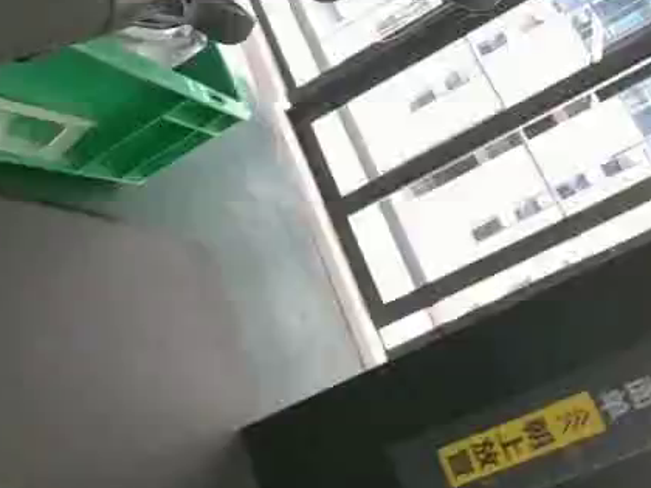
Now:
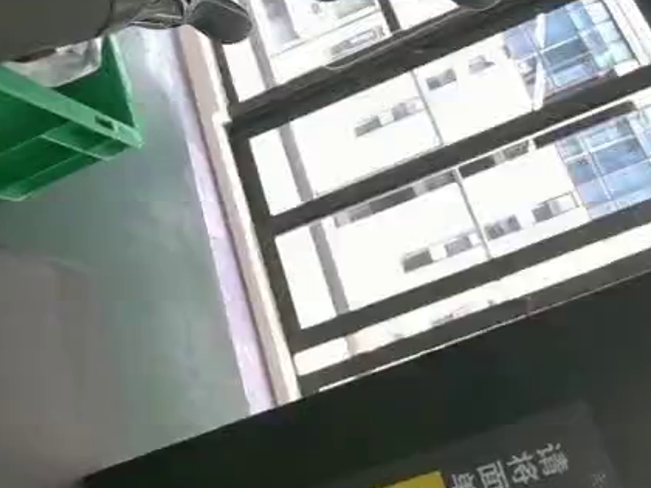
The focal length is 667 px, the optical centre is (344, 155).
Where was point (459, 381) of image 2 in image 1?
[597, 305]
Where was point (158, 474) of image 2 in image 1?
[310, 422]
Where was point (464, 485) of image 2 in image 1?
[614, 402]
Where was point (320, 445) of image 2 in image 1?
[464, 379]
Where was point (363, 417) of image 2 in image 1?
[504, 349]
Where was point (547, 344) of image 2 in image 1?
out of view
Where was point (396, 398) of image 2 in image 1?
[534, 328]
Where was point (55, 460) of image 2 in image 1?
[212, 416]
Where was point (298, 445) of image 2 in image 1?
[442, 382]
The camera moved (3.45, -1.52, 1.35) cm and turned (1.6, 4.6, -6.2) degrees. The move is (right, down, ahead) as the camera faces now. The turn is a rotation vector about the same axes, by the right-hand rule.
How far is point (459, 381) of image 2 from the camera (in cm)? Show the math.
Same point in image 1: (597, 305)
Lens distortion: small
Corrected for the turn = (597, 305) rotated by (-1.6, -4.6, 6.2) degrees = (521, 344)
Shift in x = 521 − 459 = 62 px
Pixels from centre = 521 − 344 = 177 px
Depth = (focal length × move right − pixels from centre × move ahead) / shift = (667 × 3.45 − 177 × 1.35) / 62 = (2301.15 − 238.95) / 62 = 2062.2 / 62 = 33.3 cm
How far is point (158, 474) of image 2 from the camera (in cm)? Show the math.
Same point in image 1: (310, 422)
Lens distortion: small
Corrected for the turn = (310, 422) rotated by (-1.6, -4.6, 6.2) degrees = (225, 438)
Shift in x = 225 − 158 = 67 px
Pixels from centre = 225 − 344 = -119 px
Depth = (focal length × move right − pixels from centre × move ahead) / shift = (667 × 3.45 − (-119) × 1.35) / 67 = (2301.15 − (-160.65)) / 67 = 2461.8 / 67 = 36.7 cm
